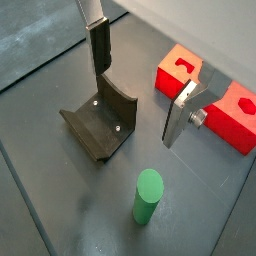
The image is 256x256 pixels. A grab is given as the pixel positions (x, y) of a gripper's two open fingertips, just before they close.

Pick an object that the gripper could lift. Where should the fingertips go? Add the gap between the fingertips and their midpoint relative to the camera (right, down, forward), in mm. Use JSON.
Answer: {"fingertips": [[129, 184], [165, 207]], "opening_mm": 54, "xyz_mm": [30, 70, 213]}

